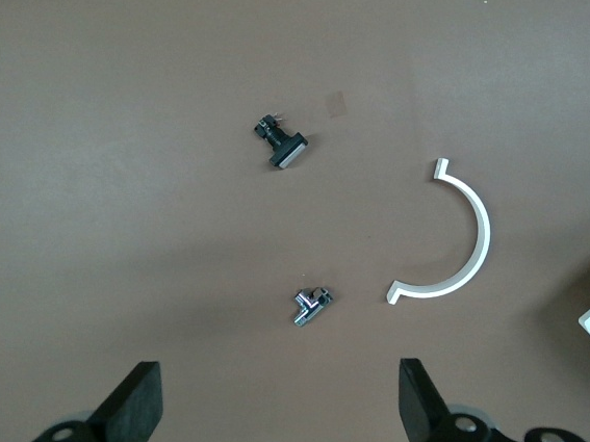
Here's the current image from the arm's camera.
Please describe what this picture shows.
The picture shows a plain greyish-brown surface holding a white curved piece, a small black fitting and a small shiny metallic fitting, with part of a white object at the right edge and dark gripper fingers at the bottom.
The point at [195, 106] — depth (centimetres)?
52.7 centimeters.
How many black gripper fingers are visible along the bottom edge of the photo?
Two black gripper fingers are visible.
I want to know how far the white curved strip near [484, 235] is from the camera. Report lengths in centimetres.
49.6 centimeters.
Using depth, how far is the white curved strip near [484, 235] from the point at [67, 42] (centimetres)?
59.4 centimeters.
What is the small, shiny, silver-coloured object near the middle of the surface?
A small metallic fitting, roughly T-shaped.
